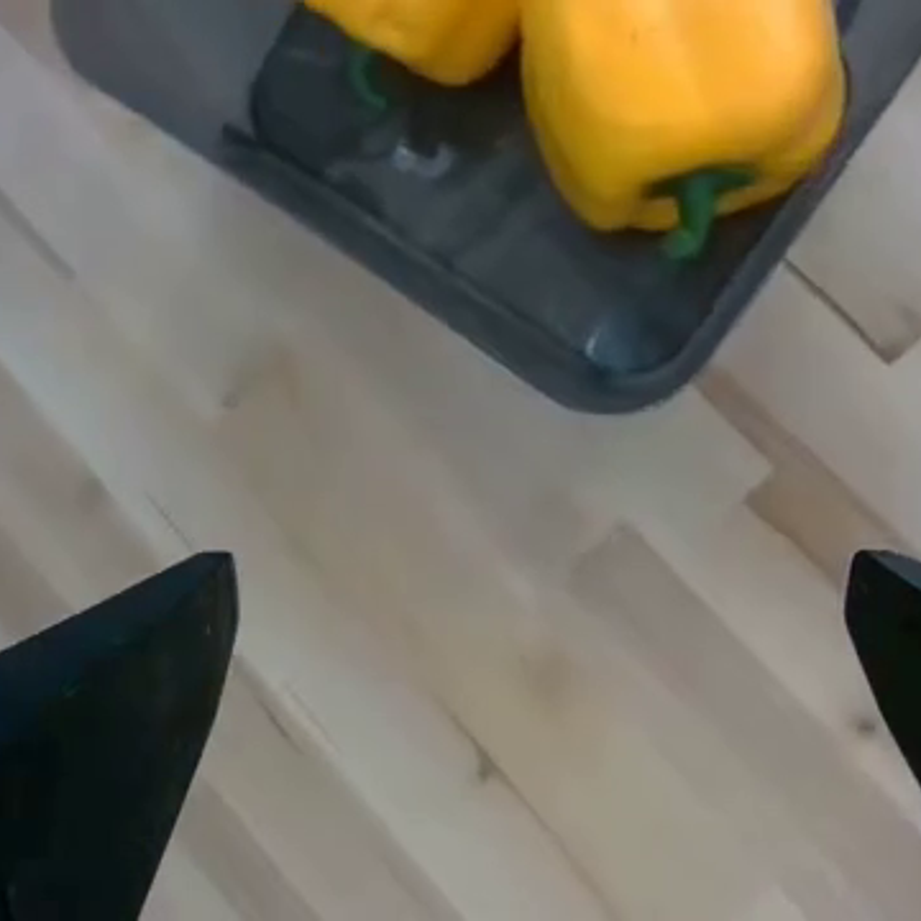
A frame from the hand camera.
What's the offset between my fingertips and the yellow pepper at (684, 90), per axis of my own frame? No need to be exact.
Right 3 centimetres, then up 7 centimetres, then forward 10 centimetres
